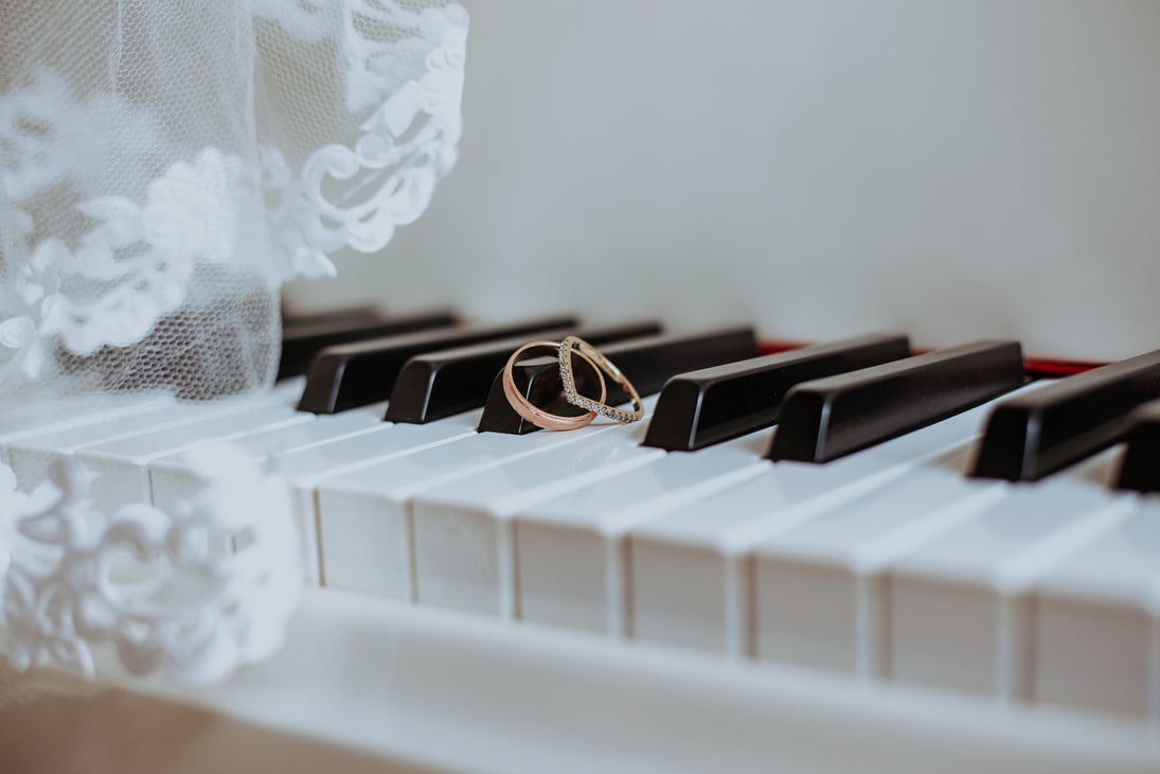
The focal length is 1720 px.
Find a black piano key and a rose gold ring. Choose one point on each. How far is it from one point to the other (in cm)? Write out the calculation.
Black piano key: pixel (387, 359), depth ≈ 45.3 cm
Rose gold ring: pixel (536, 409), depth ≈ 39.7 cm
Gap across the image ≈ 4.3 cm
Depth gap = 45.3 − 39.7 = 5.6 cm
Distance = √(gap across the image² + depth gap²) = √(4.3² + 5.6²) = 7.1 cm
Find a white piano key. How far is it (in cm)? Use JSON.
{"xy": [751, 517], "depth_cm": 32.0}
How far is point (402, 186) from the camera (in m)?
0.437
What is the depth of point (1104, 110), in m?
0.420
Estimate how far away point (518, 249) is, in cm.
53.8
